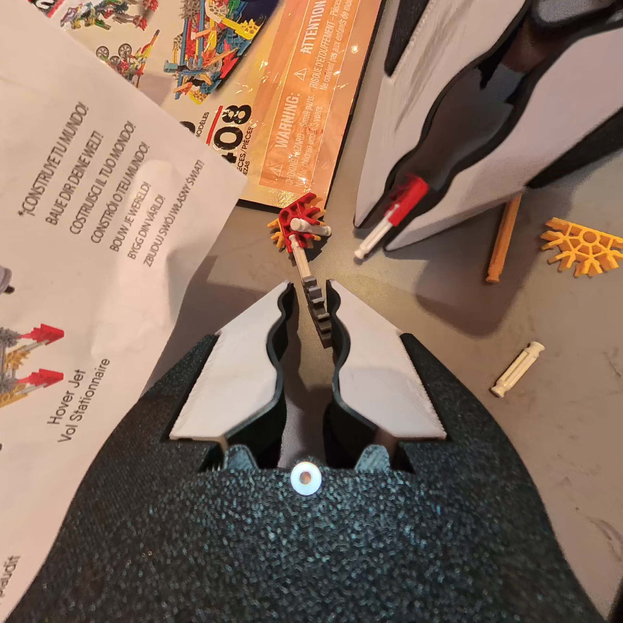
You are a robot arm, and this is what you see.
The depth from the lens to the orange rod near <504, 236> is 14 cm.
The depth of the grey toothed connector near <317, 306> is 15 cm.
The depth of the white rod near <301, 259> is 14 cm.
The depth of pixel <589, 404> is 13 cm.
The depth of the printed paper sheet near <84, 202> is 5 cm.
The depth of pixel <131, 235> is 6 cm.
